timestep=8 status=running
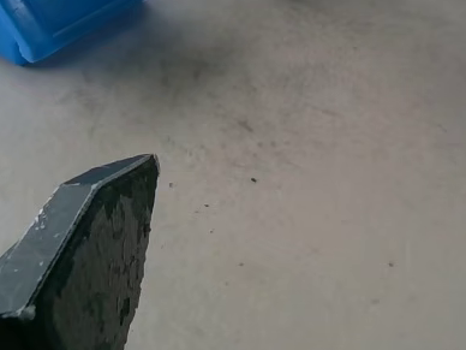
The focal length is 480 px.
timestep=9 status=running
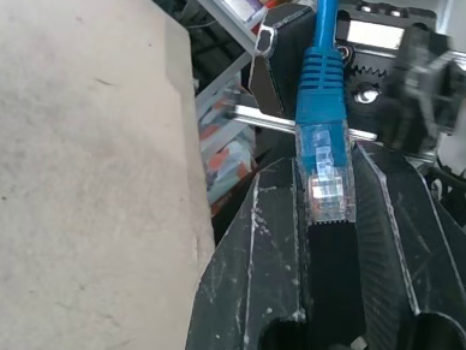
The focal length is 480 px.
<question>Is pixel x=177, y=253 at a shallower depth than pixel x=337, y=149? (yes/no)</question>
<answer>no</answer>
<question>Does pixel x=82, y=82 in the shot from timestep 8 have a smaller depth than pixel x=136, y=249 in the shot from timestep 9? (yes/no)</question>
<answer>yes</answer>
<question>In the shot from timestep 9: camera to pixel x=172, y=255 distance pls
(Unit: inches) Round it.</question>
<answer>12</answer>
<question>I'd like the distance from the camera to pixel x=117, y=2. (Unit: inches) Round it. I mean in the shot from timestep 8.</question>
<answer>9</answer>
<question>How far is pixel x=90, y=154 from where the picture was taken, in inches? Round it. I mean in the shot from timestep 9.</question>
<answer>12</answer>
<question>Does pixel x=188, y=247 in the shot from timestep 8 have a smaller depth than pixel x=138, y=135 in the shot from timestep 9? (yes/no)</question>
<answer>yes</answer>
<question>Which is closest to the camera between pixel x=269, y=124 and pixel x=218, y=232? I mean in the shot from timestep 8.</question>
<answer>pixel x=218, y=232</answer>
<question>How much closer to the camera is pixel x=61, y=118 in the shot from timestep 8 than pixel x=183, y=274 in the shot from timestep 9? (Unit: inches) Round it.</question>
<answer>3</answer>
